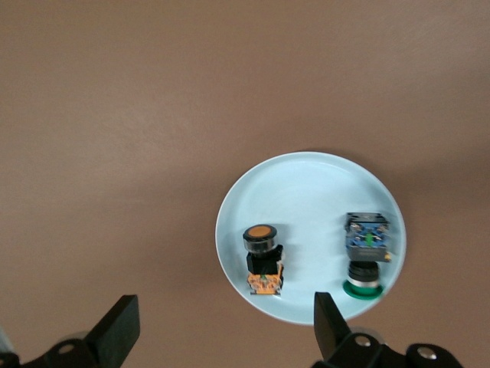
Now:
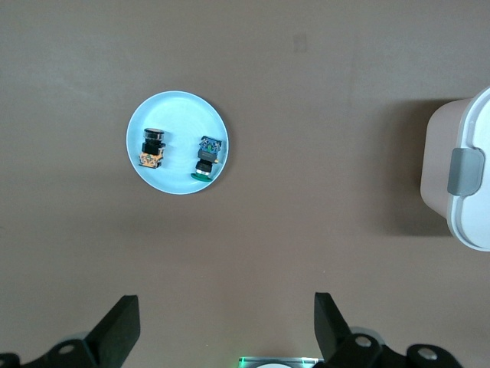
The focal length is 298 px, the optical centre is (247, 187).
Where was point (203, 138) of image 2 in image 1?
[349, 221]
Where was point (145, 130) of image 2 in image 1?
[246, 238]
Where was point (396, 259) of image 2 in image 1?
out of view
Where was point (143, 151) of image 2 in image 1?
[252, 272]
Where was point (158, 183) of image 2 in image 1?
[288, 308]
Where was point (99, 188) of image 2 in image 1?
[198, 330]
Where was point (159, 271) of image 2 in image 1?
out of view
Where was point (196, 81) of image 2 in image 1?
[306, 125]
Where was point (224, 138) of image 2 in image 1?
[388, 208]
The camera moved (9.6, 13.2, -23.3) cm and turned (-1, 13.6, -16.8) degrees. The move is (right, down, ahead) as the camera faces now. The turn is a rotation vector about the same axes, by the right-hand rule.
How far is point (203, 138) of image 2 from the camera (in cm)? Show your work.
Match in image 1: (349, 221)
Lens distortion: small
With the camera's turn undone = (349, 221) rotated by (1, -13.6, 16.8) degrees = (263, 231)
Shift in y = 231 - 138 = 93 px
Pixels from centre = 231 - 187 = 44 px
Depth = (focal length × move down - pixels from centre × move ahead) / shift = (298 × 13.2 - 44 × (-23.3)) / 93 = (3933.6 - (-1025.2)) / 93 = 4958.8 / 93 = 53.3 cm
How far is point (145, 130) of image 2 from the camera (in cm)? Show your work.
Match in image 1: (246, 238)
Lens distortion: small
With the camera's turn undone = (246, 238) rotated by (1, -13.6, 16.8) degrees = (160, 221)
Shift in y = 221 - 130 = 91 px
Pixels from centre = 221 - 187 = 34 px
Depth = (focal length × move down - pixels from centre × move ahead) / shift = (298 × 13.2 - 34 × (-23.3)) / 91 = (3933.6 - (-792.2)) / 91 = 4725.8 / 91 = 51.9 cm
